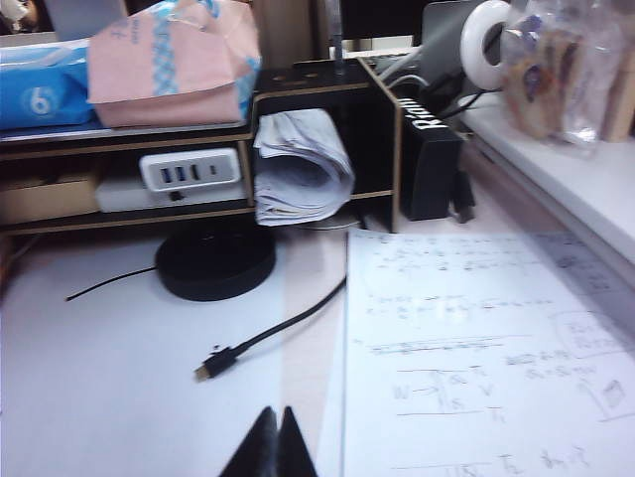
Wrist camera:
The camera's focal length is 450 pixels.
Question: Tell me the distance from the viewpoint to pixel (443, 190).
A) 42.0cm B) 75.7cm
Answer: A)

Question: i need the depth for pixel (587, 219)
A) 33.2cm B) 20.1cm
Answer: A)

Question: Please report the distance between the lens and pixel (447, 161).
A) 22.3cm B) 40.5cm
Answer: B)

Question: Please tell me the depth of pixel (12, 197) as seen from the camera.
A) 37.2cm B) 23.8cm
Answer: A)

